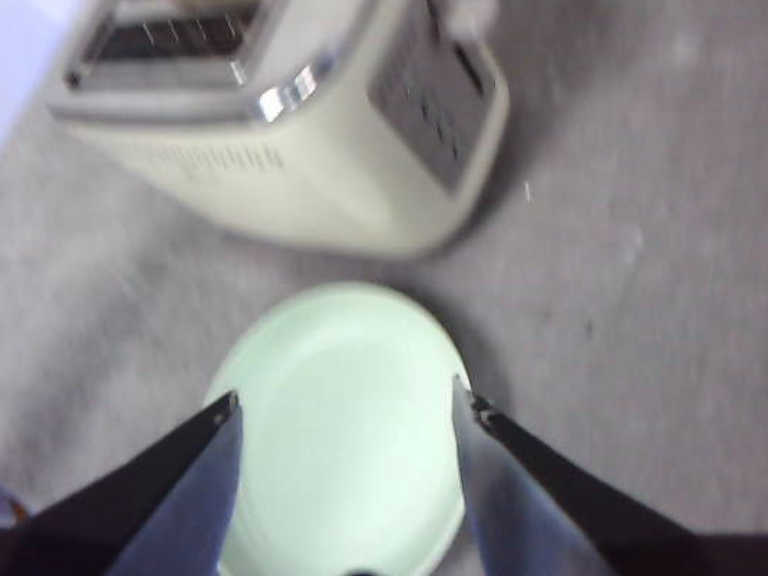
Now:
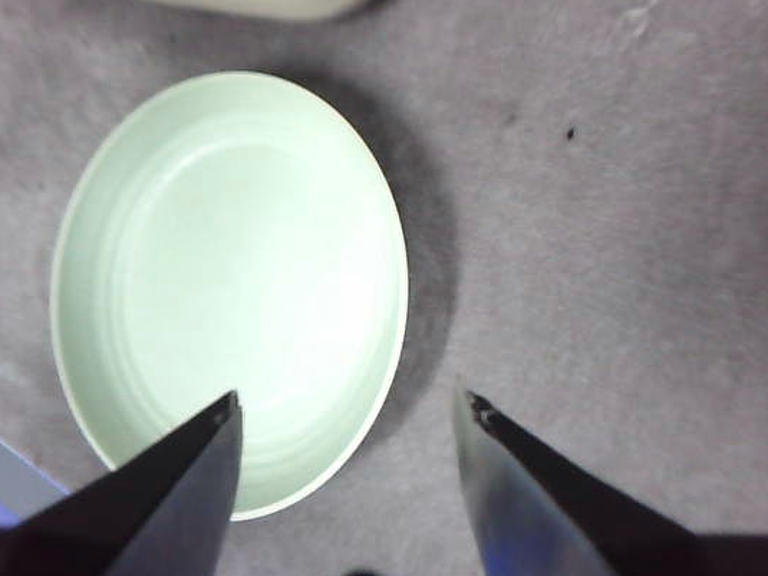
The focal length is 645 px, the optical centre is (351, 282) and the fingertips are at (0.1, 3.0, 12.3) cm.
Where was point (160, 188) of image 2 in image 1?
[284, 372]
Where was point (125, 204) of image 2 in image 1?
[255, 384]
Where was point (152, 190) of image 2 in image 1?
[278, 373]
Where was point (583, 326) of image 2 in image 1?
[610, 461]
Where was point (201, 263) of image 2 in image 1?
[313, 427]
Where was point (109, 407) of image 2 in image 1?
[237, 549]
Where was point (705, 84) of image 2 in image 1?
[679, 296]
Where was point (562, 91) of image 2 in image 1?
[581, 301]
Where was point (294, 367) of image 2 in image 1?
[380, 508]
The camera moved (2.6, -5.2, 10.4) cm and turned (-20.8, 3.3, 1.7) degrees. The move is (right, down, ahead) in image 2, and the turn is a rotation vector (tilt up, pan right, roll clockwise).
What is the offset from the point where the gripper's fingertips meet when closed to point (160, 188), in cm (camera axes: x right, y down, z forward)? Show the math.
Same point in image 1: (284, 372)
Lens distortion: small
Corrected for the turn = (284, 372) rotated by (20.8, -3.3, -1.7) degrees = (244, 137)
Disparity in x = 244 - 160 = 84 px
Pixels from centre = 244 - 351 = -107 px
Depth = (focal length * move right - pixels from centre * move ahead) / disparity = (645 * 2.6 - (-107) * 10.4) / 84 = (1677 - (-1112.8)) / 84 = 2789.8 / 84 = 33.2 cm
Right of the camera = (x - centre x) * depth / focal length = (160 - 351) * 33.2 / 645 = -9.8 cm
Down from the camera = (y - centre y) * depth / focal length = (188 - 282) * 33.2 / 645 = -4.8 cm
From the fingertips = (right, down, depth) - fingertips = (-9.8, -4.8, 33.2) - (0.1, 3.0, 12.3) = (-9.9, -7.8, 20.9) cm
Would the fingertips close on that exact spot? no
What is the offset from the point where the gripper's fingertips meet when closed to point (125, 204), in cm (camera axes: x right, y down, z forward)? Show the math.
Same point in image 1: (255, 384)
Lens distortion: small
Corrected for the turn = (255, 384) rotated by (20.8, -3.3, -1.7) degrees = (215, 150)
Disparity in x = 215 - 125 = 90 px
Pixels from centre = 215 - 351 = -136 px
Depth = (focal length * move right - pixels from centre * move ahead) / disparity = (645 * 2.6 - (-136) * 10.4) / 90 = (1677 - (-1414.4)) / 90 = 3091.4 / 90 = 34.3 cm
Right of the camera = (x - centre x) * depth / focal length = (125 - 351) * 34.3 / 645 = -12.0 cm
Down from the camera = (y - centre y) * depth / focal length = (204 - 282) * 34.3 / 645 = -4.1 cm
From the fingertips = (right, down, depth) - fingertips = (-12.0, -4.1, 34.3) - (0.1, 3.0, 12.3) = (-12.1, -7.1, 22.0) cm
Would the fingertips close on that exact spot? no
